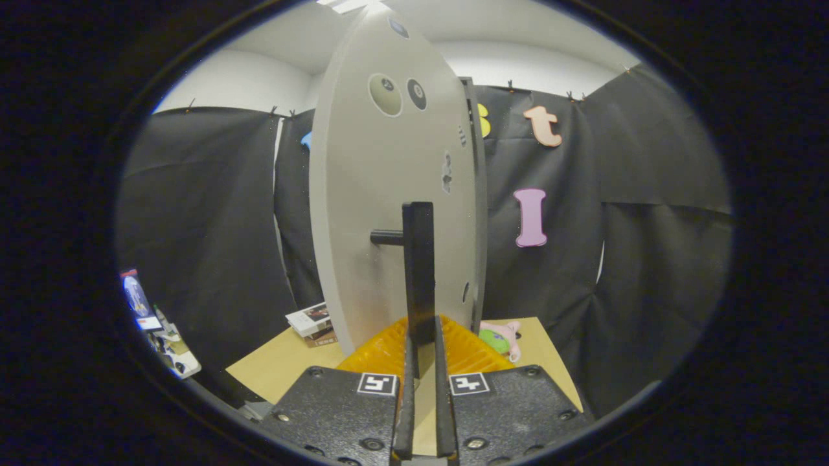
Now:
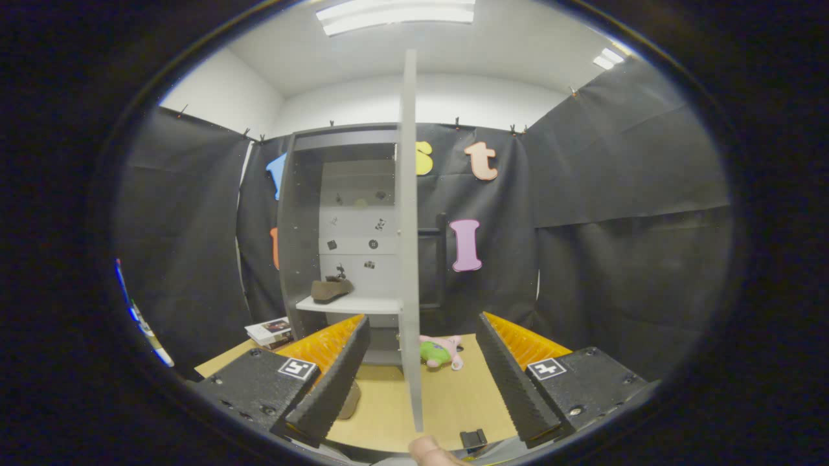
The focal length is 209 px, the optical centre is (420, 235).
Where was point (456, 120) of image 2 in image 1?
[509, 83]
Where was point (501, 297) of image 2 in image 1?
[562, 277]
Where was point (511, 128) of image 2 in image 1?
[569, 95]
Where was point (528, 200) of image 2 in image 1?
[595, 171]
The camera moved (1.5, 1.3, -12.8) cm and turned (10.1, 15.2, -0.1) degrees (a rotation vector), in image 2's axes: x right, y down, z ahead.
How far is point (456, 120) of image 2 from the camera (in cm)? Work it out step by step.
Match in image 1: (509, 83)
Lens distortion: too large to triangulate
Estimated depth ≈ 111.9 cm
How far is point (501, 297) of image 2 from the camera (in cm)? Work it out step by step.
Match in image 1: (562, 277)
Lens distortion: too large to triangulate
Estimated depth ≈ 107.0 cm
